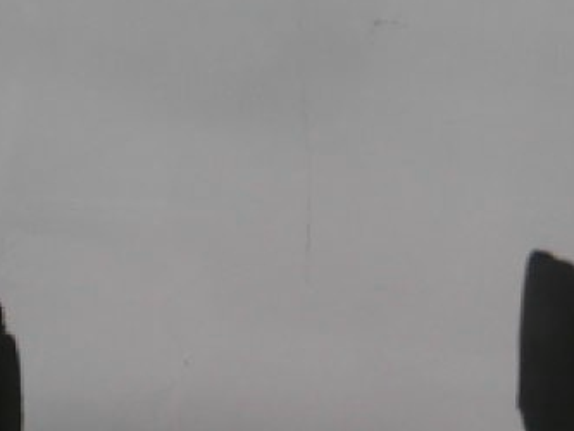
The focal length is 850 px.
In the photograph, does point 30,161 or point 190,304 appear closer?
point 30,161

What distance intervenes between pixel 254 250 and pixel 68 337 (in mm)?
99

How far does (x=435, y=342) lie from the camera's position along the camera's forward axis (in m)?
0.39

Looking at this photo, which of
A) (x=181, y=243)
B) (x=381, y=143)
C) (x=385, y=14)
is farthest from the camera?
(x=181, y=243)

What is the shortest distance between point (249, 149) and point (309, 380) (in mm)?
118

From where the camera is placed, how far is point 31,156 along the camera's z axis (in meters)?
0.36

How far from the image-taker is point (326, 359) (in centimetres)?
39.7

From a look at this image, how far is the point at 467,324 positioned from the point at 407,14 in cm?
14.3

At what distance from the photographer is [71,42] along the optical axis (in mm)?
331

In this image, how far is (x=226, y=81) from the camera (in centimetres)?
33.6

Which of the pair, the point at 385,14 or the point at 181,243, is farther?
the point at 181,243

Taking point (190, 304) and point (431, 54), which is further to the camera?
point (190, 304)

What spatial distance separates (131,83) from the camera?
0.34 meters

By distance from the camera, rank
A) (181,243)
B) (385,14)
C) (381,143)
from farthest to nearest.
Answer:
(181,243), (381,143), (385,14)

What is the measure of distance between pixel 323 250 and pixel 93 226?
10.0cm

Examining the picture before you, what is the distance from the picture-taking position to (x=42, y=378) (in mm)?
408

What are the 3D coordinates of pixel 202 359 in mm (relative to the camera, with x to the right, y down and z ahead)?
(-39, 66, 400)

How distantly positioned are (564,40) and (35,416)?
0.29 meters

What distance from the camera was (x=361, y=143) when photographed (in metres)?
0.35

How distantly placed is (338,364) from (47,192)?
0.15m

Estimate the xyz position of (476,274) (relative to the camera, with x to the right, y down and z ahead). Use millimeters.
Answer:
(81, 25, 372)

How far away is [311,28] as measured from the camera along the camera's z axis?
0.33 metres

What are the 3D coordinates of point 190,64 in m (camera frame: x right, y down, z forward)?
(-0.039, -0.060, 0.334)
